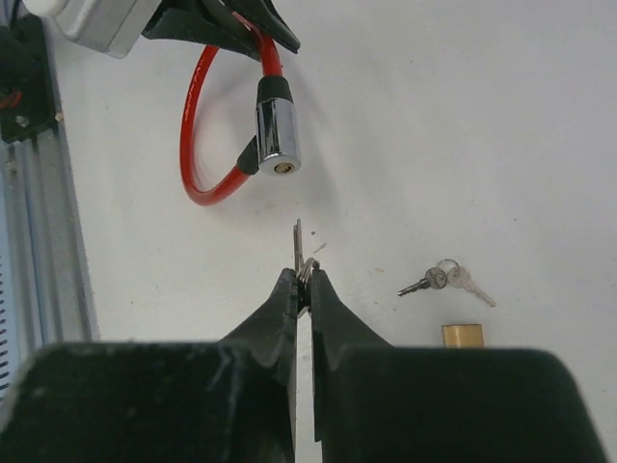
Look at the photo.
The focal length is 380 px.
depth at the spot at pixel 158,262 = 15 inches
camera range to the spot at pixel 99,171 = 17 inches
distance from camera to the spot at pixel 159,73 = 18 inches
camera depth of the spot at pixel 82,81 = 18 inches
the spot at pixel 199,302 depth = 14 inches
camera-to-spot at pixel 385,330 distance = 13 inches
